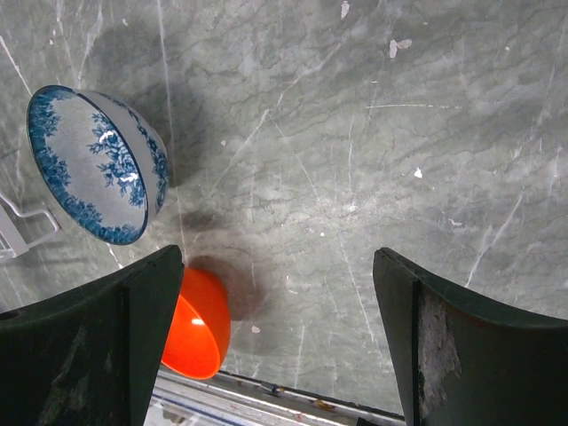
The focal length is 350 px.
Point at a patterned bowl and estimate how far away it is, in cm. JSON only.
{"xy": [101, 159], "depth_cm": 29.4}
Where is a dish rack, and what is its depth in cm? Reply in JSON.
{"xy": [14, 246], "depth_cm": 38.2}
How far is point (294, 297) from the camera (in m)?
0.288
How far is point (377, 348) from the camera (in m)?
0.270
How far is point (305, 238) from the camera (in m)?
0.254
